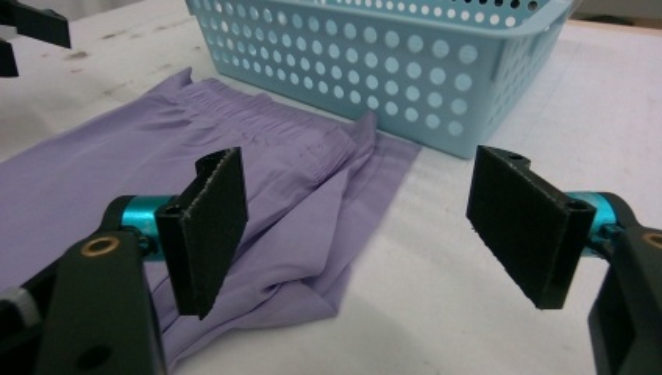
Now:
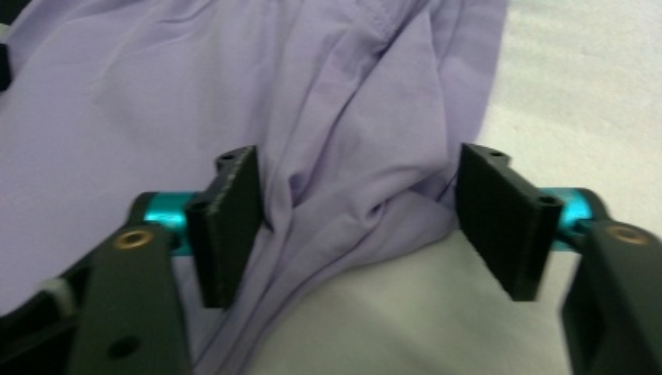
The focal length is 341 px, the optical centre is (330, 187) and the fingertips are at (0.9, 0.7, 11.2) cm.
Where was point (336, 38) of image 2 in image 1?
[279, 173]
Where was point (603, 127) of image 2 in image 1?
[442, 261]
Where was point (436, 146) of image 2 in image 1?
[319, 257]
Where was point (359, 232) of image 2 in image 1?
[255, 300]
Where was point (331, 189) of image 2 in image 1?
[246, 269]
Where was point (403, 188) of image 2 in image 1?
[296, 280]
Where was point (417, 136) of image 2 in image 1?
[309, 248]
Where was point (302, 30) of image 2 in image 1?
[260, 164]
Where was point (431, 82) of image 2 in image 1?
[332, 215]
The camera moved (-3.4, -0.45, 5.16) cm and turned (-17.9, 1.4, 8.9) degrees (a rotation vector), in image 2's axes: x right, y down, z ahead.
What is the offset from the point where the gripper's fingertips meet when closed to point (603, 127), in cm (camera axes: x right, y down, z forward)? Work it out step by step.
Same point in image 1: (442, 261)
Lens distortion: small
Without the rotation = (442, 261) rotated by (17.9, -1.4, -8.9) degrees = (433, 136)
Parallax in x = 433 - 603 = -170 px
Pixels from centre = 433 - 330 = 103 px
Depth = (focal length × move right - pixels from centre × move ahead) / parallax = (341 × (-3.4) - 103 × 5.16) / (-170) = (-1159.4 - 531.48) / (-170) = -1690.88 / (-170) = 9.9 cm
Right of the camera ≈ 8.1 cm
Down from the camera ≈ -1.8 cm
Offset = (right, down, depth) - fingertips = (8.1, -1.8, 9.9) - (0.9, 0.7, 11.2) = (7.2, -2.5, -1.3) cm
Between the fingers? no
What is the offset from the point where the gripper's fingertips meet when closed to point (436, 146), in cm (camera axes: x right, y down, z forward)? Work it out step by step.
Same point in image 1: (319, 257)
Lens distortion: small
Without the rotation = (319, 257) rotated by (17.9, -1.4, -8.9) degrees = (313, 151)
Parallax in x = 313 - 436 = -123 px
Pixels from centre = 313 - 330 = -17 px
Depth = (focal length × move right - pixels from centre × move ahead) / parallax = (341 × (-3.4) - (-17) × 5.16) / (-123) = (-1159.4 - (-87.72)) / (-123) = -1071.68 / (-123) = 8.7 cm
Right of the camera = (x - centre x) × depth / focal length = (436 - 330) × 8.7 / 341 = 2.7 cm
Down from the camera = (y - centre y) × depth / focal length = (146 - 187) × 8.7 / 341 = -1.0 cm
Offset = (right, down, depth) - fingertips = (2.7, -1.0, 8.7) - (0.9, 0.7, 11.2) = (1.8, -1.7, -2.5) cm
Between the fingers? no
